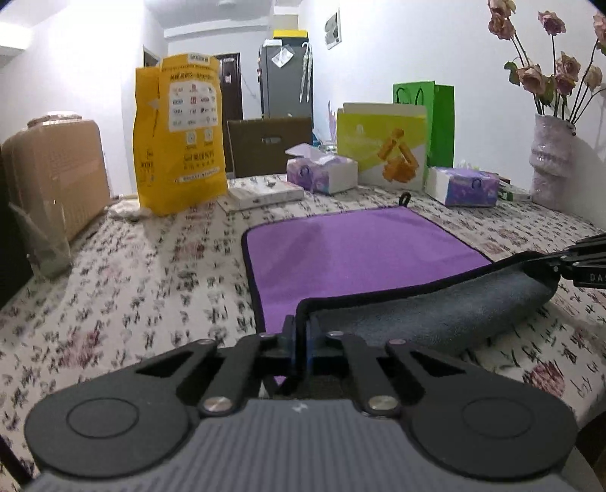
[request] Please identify which of the yellow bag at (178, 133) and the tissue box at (322, 174) is nearest the camera. Tell me briefly.
[reply] The closer one is the yellow bag.
[request] Depth comparison between the grey underside at (436, 314) and the green bag at (439, 114): which is farther? Tell me briefly.
[reply] The green bag is further.
[request] distance from camera to the surface at (391, 315)? Tell me briefly.
[reply] It's 7.2 inches away.
[request] how far the purple towel at (352, 254) from the lime gift bag at (383, 148)
Tell me briefly.
[reply] They're about 14.8 inches apart.
[request] Kindly provide the distance between the surface at (149, 265) and the tissue box at (322, 174). Tell me briefly.
[reply] About 14.8 inches apart.
[request] is the purple towel at (352, 254) closer than 7.1 inches to the camera
Yes or no?
[reply] No
[request] Please tell me the depth of the flat white box at (265, 193) as seen from the camera. Tell me briefly.
[reply] About 20.5 inches.
[request] depth of the lime gift bag at (383, 148)
Tell me briefly.
[reply] That's 23.5 inches.
